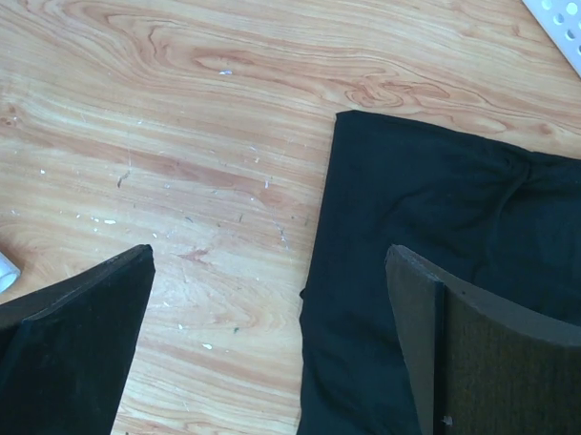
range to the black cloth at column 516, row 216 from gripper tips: 22.0cm
